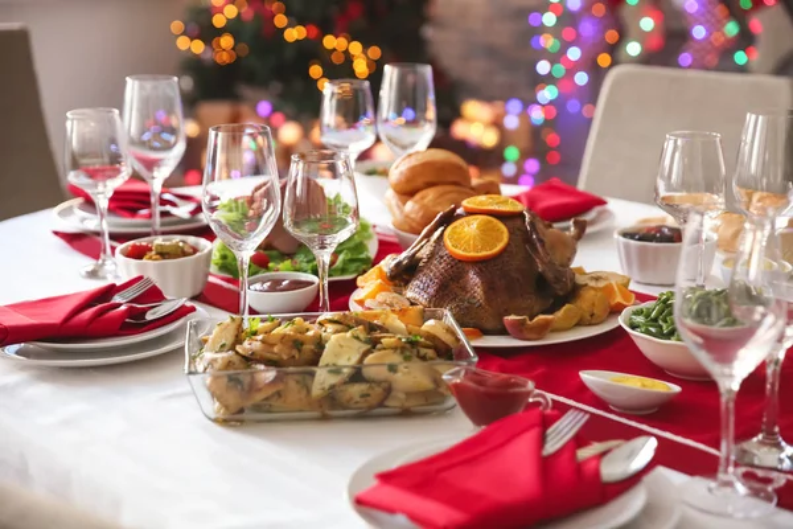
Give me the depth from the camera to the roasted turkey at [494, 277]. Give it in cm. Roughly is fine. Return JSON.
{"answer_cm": 161}
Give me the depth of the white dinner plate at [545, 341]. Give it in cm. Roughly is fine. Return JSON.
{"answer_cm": 157}
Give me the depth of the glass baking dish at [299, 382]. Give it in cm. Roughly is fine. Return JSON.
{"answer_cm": 140}
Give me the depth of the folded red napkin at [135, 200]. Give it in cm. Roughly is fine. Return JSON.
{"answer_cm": 211}
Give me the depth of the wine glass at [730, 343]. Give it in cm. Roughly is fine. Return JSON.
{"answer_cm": 125}
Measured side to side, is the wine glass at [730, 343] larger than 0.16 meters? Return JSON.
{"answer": false}
